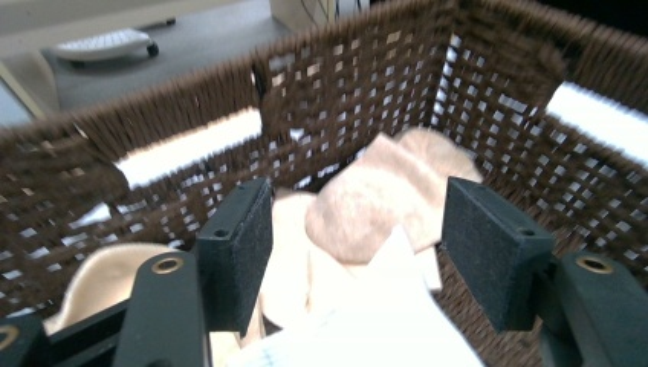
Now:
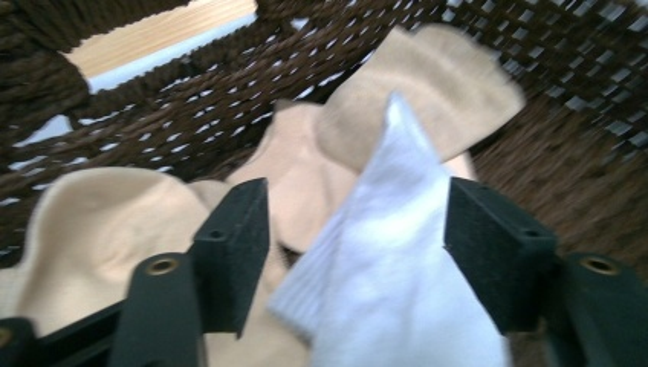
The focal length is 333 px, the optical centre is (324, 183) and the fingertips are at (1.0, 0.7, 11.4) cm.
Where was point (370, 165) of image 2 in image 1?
[349, 254]
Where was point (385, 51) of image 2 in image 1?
[372, 152]
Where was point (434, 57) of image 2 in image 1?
[413, 160]
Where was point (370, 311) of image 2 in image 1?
out of view
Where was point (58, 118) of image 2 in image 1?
[101, 205]
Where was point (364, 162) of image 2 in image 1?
[343, 252]
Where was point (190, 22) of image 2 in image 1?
[208, 137]
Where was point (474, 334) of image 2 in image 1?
out of view
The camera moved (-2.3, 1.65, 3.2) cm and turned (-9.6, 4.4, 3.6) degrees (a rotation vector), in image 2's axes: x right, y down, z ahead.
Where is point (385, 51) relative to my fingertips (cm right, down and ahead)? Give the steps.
Match in image 1: (372, 152)
Lens distortion: small
With the camera's turn undone = (372, 152) rotated by (9.6, -4.4, -3.6) degrees = (343, 93)
Parallax in x = 343 − 385 = -42 px
Pixels from centre = 343 − 324 = 19 px
Depth = (focal length × move right − pixels from centre × move ahead) ÷ parallax = (333 × (-2.3) − 19 × 3.2) ÷ (-42) = (-765.9 − 60.8) ÷ (-42) = -826.7 ÷ (-42) = 19.7 cm
Right of the camera = (x − centre x) × depth ÷ focal length = (385 − 324) × 19.7 ÷ 333 = 3.6 cm
Down from the camera = (y − centre y) × depth ÷ focal length = (51 − 183) × 19.7 ÷ 333 = -7.8 cm
From the fingertips = (right, down, depth) − fingertips = (3.6, -7.8, 19.7) − (1.0, 0.7, 11.4) = (2.6, -8.5, 8.3) cm
Between the fingers? no
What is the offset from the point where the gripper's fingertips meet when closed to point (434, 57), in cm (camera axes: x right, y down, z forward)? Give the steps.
Match in image 1: (413, 160)
Lens distortion: small
With the camera's turn undone = (413, 160) rotated by (9.6, -4.4, -3.6) degrees = (385, 99)
Parallax in x = 385 − 434 = -49 px
Pixels from centre = 385 − 324 = 61 px
Depth = (focal length × move right − pixels from centre × move ahead) ÷ parallax = (333 × (-2.3) − 61 × 3.2) ÷ (-49) = (-765.9 − 195.2) ÷ (-49) = -961.1 ÷ (-49) = 19.6 cm
Right of the camera = (x − centre x) × depth ÷ focal length = (434 − 324) × 19.6 ÷ 333 = 6.5 cm
Down from the camera = (y − centre y) × depth ÷ focal length = (57 − 183) × 19.6 ÷ 333 = -7.4 cm
From the fingertips = (right, down, depth) − fingertips = (6.5, -7.4, 19.6) − (1.0, 0.7, 11.4) = (5.5, -8.1, 8.2) cm
Between the fingers? no
